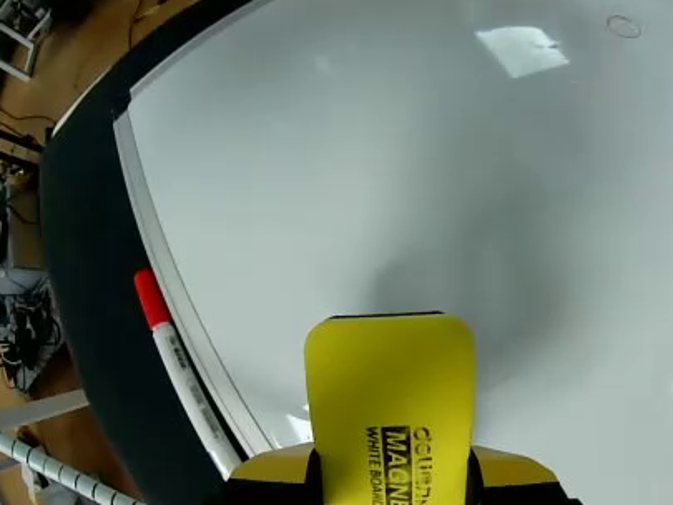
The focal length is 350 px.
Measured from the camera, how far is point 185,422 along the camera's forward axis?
7.25 inches

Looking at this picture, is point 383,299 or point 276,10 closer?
point 383,299

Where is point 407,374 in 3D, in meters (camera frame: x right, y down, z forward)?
(0.018, 0.032, 0.087)

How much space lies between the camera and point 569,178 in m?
0.159

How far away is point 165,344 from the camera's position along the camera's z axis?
189mm

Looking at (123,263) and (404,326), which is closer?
(404,326)

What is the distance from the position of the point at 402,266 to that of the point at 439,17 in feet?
0.562

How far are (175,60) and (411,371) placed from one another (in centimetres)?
28.2

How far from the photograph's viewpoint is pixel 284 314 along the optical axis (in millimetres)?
179

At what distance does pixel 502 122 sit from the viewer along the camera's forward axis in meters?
0.171

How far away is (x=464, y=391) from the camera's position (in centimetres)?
8.3

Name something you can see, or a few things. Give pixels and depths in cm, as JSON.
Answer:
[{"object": "yellow eraser", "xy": [389, 449], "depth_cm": 8.2}]

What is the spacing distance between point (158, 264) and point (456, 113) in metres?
0.197

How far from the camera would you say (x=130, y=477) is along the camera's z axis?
190 mm

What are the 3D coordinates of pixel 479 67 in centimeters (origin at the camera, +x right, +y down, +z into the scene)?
(8.0, -11.6, 17.9)

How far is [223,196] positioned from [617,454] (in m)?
0.279

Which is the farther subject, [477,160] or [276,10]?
[276,10]

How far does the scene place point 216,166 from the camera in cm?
20.2
